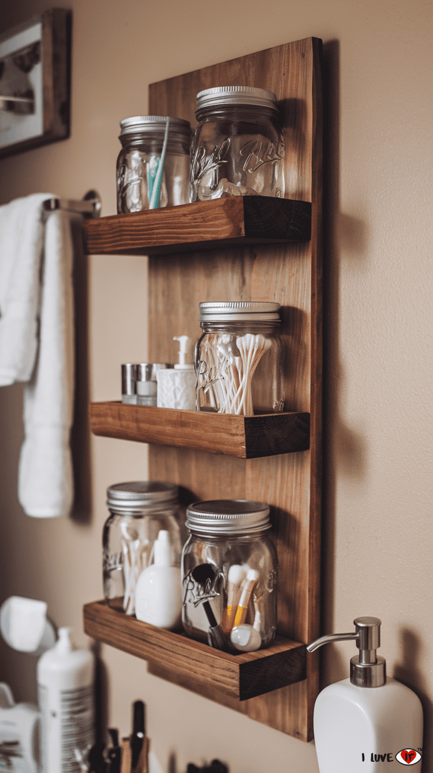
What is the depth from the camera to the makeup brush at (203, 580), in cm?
86.0
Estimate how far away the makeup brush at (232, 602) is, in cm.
85.7
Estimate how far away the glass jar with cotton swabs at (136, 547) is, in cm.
104.2
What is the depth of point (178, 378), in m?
0.92
